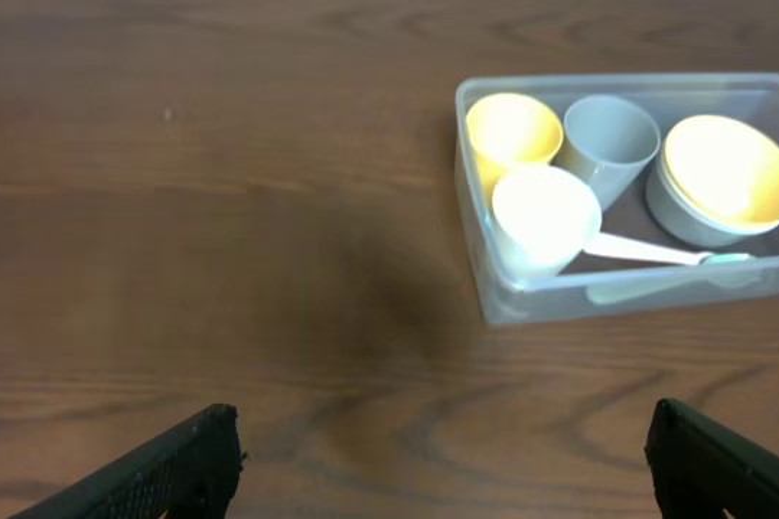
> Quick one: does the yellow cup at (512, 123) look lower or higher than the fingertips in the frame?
higher
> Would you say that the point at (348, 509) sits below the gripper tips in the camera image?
yes
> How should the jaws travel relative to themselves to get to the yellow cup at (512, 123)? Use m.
right by 0.064, up by 0.004 and forward by 0.325
